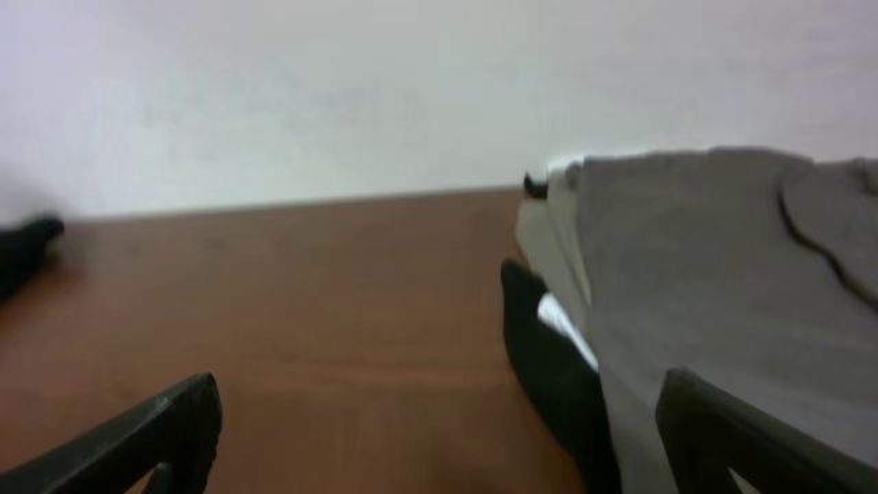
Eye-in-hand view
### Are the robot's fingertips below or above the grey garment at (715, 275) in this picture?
In the picture, the robot's fingertips are below the grey garment at (715, 275).

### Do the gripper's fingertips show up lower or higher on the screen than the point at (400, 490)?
In the picture, the gripper's fingertips appear higher than the point at (400, 490).

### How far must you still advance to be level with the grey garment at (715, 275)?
20.7 cm from the fingertips.

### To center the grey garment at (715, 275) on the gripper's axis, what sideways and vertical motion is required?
The gripper should go 19.8 cm right and 7.9 cm down.

